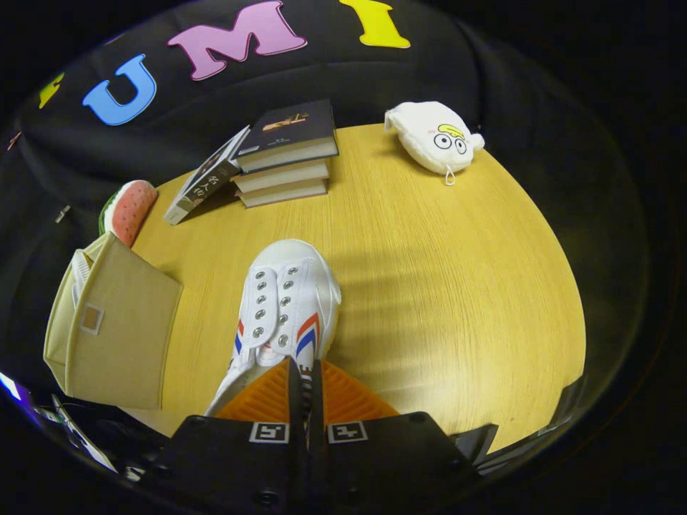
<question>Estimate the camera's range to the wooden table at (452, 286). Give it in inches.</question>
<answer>~10.6 in</answer>
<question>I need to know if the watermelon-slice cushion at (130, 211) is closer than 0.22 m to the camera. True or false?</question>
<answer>False</answer>
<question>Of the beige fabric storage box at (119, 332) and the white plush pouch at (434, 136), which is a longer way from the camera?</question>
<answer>The white plush pouch</answer>
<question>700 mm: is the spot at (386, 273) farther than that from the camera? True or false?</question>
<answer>False</answer>
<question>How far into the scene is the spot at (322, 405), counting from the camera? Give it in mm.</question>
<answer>~85 mm</answer>
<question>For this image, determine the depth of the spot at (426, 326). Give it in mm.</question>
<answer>~247 mm</answer>
